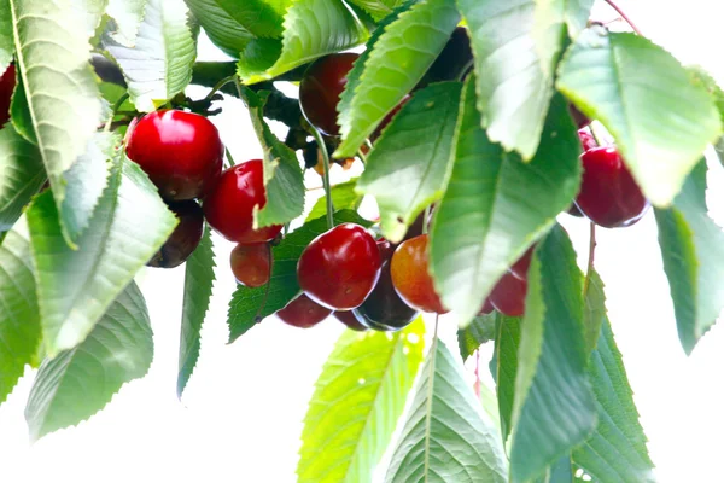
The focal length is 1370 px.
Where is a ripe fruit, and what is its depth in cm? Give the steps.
Position in the image: (177, 152)
Edge pixels: (138, 122), (215, 181)
Apparent size = √((215 - 138)² + (181 - 122)²) = 97 px
Physical size ≈ 2.6 cm
Distance from the camera = focal length · physical size / apparent size = 1370 · 2.6 / 97 = 36.7 cm
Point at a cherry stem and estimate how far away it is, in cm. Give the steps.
Position in the image: (325, 176)
Edge pixels: (313, 126), (333, 227)
Apparent size = √((333 - 313)² + (227 - 126)²) = 103 px
Physical size ≈ 3.1 cm
Distance from the camera = focal length · physical size / apparent size = 1370 · 3.1 / 103 = 41.2 cm
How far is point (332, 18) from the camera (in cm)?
38.0
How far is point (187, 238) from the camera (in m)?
0.383
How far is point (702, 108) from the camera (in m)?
0.296
